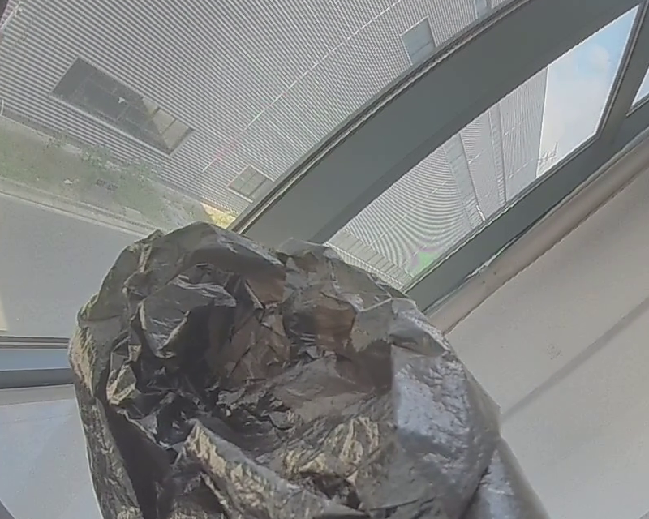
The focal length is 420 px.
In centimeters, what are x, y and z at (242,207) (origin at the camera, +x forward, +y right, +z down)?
(105.0, -20.1, -12.8)

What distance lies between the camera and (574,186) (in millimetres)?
2046

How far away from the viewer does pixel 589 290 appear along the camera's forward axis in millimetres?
2159

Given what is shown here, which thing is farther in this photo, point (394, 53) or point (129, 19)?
point (394, 53)

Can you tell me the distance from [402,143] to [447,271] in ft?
4.774

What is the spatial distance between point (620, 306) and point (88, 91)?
101.33 inches

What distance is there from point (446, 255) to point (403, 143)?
1.426 meters

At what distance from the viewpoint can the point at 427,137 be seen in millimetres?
925

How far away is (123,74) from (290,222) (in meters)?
0.497

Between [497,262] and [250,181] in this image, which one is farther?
[497,262]

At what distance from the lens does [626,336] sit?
6.499 ft

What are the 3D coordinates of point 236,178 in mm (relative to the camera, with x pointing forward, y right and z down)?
(959, -198, -182)

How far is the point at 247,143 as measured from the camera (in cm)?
90.0

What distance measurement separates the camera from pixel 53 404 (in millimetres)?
912

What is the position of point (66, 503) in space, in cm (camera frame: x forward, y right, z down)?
(74.2, -56.6, 47.1)

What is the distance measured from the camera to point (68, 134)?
2.113ft

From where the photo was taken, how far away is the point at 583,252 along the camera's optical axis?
7.302 ft

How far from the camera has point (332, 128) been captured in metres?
1.002

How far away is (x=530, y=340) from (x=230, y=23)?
2.277m

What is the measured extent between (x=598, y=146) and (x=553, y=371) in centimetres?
134.5

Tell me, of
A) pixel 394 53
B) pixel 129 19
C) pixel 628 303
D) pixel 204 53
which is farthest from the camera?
pixel 628 303

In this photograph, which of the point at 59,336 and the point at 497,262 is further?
the point at 497,262

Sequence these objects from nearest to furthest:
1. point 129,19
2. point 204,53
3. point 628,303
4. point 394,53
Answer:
point 129,19 → point 204,53 → point 394,53 → point 628,303
